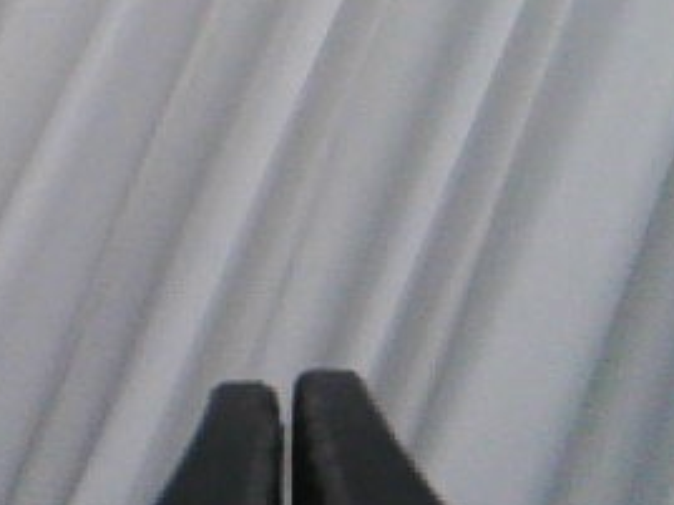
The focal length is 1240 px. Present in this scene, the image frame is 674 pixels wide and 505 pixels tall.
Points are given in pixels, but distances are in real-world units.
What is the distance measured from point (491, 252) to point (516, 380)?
94 mm

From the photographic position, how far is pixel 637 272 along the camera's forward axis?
3.142ft

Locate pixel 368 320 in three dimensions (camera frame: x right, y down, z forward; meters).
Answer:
(0.022, 0.048, 0.891)

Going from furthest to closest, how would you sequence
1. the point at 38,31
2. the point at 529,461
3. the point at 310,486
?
the point at 529,461 > the point at 38,31 > the point at 310,486

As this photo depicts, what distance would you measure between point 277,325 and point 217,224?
8.9 cm

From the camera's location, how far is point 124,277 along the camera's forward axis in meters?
0.863

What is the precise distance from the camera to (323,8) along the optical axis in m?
0.859

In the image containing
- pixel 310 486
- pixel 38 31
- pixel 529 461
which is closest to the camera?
pixel 310 486

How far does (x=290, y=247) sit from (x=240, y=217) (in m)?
0.051

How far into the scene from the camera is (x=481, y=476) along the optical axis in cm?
91.6

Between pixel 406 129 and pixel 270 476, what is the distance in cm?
80.2

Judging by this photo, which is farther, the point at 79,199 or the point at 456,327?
the point at 456,327

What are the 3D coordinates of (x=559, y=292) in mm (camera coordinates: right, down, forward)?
(162, 29, 929)

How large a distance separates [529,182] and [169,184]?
265mm

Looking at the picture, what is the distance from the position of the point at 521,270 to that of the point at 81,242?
320 mm

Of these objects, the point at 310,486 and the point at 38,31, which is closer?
the point at 310,486

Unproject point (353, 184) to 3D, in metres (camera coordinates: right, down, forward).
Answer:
(0.012, -0.048, 0.889)

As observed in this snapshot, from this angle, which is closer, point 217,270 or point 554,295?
point 217,270

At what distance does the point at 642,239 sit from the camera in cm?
95.5

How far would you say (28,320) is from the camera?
2.710 ft

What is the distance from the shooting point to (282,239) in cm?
88.2

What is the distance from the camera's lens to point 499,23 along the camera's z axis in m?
0.895

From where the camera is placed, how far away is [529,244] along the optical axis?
0.927 m
